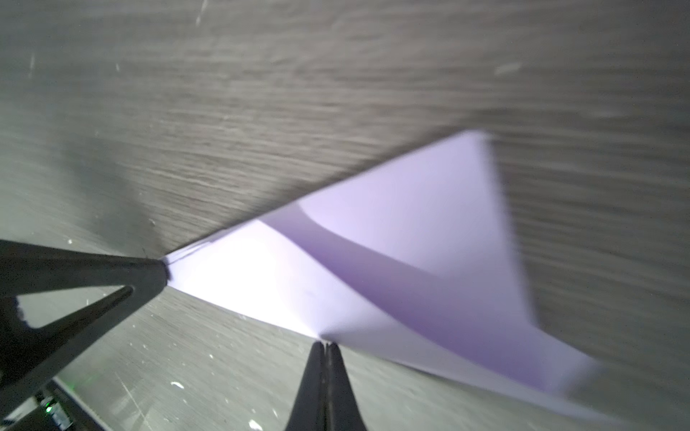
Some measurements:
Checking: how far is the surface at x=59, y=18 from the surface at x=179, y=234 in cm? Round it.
11 cm
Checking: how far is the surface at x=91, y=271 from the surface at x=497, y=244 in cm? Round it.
16 cm
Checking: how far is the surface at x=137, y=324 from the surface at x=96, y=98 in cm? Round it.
15 cm
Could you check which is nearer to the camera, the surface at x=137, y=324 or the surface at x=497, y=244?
the surface at x=497, y=244
